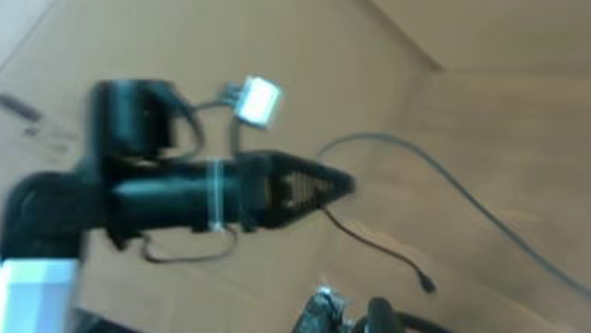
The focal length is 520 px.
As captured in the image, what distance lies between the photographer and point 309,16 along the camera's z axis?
1.04m

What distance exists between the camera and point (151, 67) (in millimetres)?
931

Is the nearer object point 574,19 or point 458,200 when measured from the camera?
point 574,19

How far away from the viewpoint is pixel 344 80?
109.1cm

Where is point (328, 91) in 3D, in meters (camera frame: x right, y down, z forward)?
(0.073, -0.159, 1.081)

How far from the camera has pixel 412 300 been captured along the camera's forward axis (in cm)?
83.0

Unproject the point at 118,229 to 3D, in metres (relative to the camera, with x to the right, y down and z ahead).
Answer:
(-0.141, 0.050, 0.441)

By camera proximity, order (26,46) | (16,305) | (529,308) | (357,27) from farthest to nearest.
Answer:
(357,27) > (26,46) > (529,308) > (16,305)

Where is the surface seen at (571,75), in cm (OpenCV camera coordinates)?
(45.3, -14.9, 78.6)

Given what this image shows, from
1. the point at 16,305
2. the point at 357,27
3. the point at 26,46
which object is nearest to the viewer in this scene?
the point at 16,305

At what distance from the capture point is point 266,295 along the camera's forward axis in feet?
3.55

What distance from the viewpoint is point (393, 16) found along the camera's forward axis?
100.4 cm

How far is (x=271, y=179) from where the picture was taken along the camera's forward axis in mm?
438

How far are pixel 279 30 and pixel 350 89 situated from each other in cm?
20.1

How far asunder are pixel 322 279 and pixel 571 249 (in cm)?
53.4

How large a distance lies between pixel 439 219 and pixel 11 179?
0.70m

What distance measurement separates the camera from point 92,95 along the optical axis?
44.0 cm

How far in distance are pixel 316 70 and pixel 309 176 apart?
639 millimetres

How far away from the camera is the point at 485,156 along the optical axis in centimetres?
85.6

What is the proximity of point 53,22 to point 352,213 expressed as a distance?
2.130 feet

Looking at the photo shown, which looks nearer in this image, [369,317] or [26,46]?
[369,317]

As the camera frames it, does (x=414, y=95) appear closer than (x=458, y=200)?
No

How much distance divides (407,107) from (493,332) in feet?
1.92
